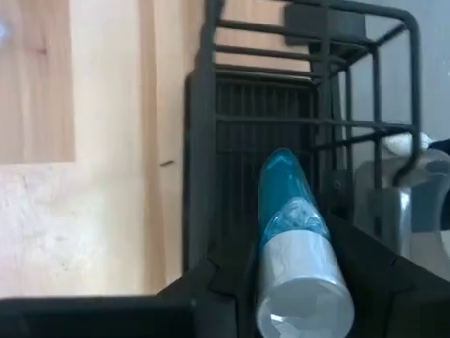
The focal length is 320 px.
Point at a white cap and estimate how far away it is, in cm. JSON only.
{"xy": [305, 311], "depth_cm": 7.2}
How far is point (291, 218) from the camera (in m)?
0.09
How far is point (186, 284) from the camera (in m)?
0.06
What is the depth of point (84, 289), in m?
0.17
